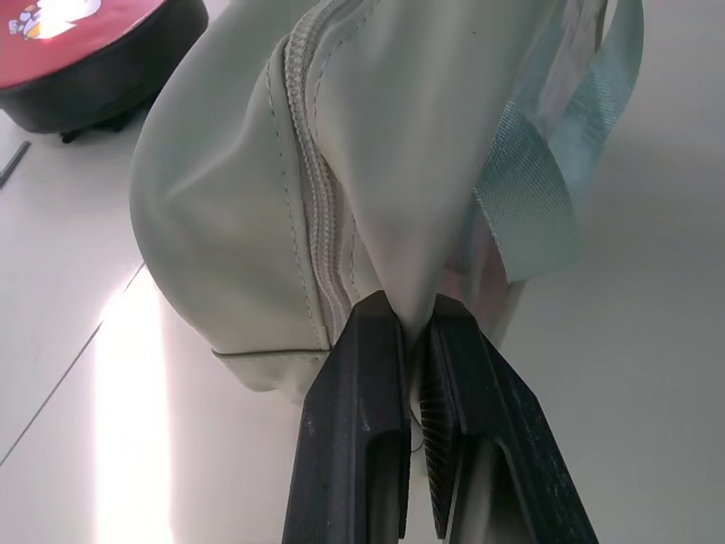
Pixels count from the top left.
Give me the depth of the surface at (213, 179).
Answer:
Close to 0.105 m.
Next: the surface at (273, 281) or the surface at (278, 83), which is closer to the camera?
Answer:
Looks like the surface at (278, 83).
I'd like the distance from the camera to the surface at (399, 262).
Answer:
Approximately 0.079 m.
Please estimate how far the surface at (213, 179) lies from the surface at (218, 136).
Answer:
Close to 0.013 m.
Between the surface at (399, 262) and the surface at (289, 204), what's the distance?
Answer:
Roughly 0.034 m in a straight line.
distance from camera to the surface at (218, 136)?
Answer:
Approximately 0.111 m.
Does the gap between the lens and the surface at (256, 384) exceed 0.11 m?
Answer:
yes
